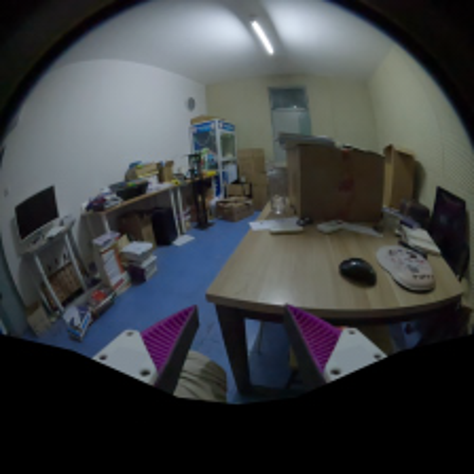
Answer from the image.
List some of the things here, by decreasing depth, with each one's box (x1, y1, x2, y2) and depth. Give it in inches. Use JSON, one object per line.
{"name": "large cardboard box", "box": [252, 184, 269, 212], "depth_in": 137.1}
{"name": "large cardboard box", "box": [237, 148, 265, 182], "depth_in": 132.2}
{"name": "blue white display cabinet", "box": [190, 118, 237, 197], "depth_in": 126.6}
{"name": "large cardboard box", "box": [216, 197, 254, 222], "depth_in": 114.3}
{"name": "black computer tower", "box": [150, 207, 178, 245], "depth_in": 87.5}
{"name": "large cardboard box", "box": [118, 212, 157, 248], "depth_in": 77.6}
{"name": "stack of books", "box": [121, 241, 157, 281], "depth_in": 59.8}
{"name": "white paper sheet", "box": [250, 218, 298, 231], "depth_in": 28.4}
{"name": "large cardboard box", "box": [288, 144, 385, 222], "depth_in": 26.1}
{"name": "white paper sheet", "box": [343, 222, 383, 237], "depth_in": 25.1}
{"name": "black computer mouse", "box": [339, 258, 377, 286], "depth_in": 13.9}

